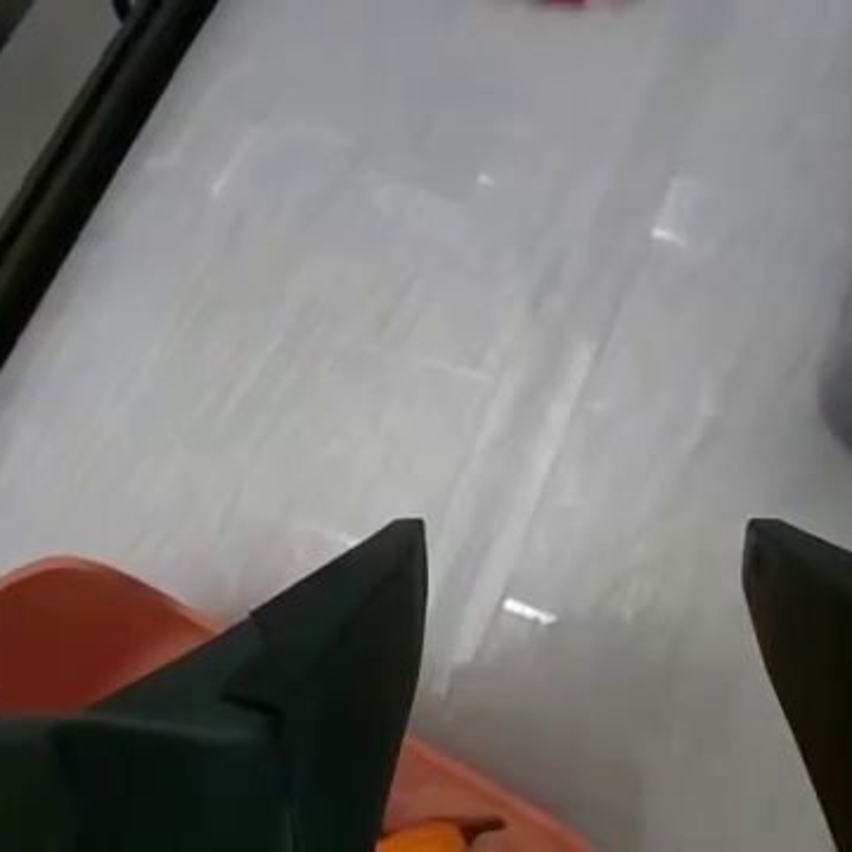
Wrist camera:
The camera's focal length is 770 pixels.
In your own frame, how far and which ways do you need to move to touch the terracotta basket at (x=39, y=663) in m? 0.160 meters to the left; 0.092 meters down; 0.100 meters forward
